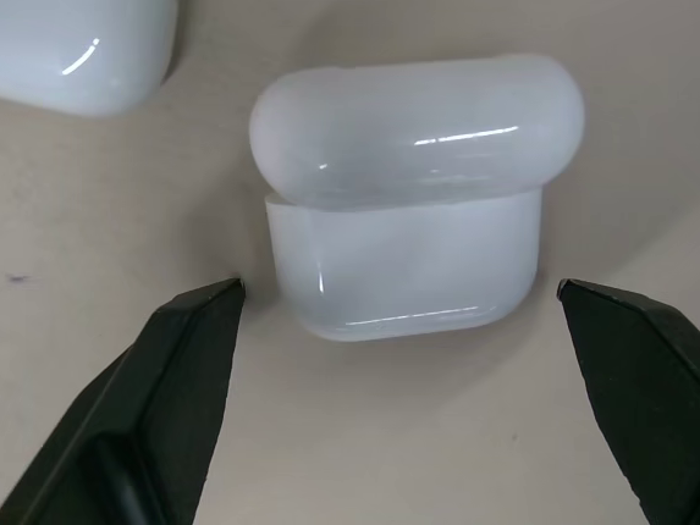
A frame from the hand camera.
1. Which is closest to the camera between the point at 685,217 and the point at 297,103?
the point at 297,103
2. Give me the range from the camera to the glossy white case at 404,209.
about 8.2 cm
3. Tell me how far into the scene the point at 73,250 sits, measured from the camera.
about 9.2 cm
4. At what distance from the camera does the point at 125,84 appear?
about 7.0 cm
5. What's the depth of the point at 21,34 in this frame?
about 6.3 cm
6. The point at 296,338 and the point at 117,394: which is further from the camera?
the point at 296,338
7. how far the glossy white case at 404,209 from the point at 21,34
about 5.9 cm
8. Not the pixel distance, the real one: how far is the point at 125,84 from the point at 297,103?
about 2.5 cm
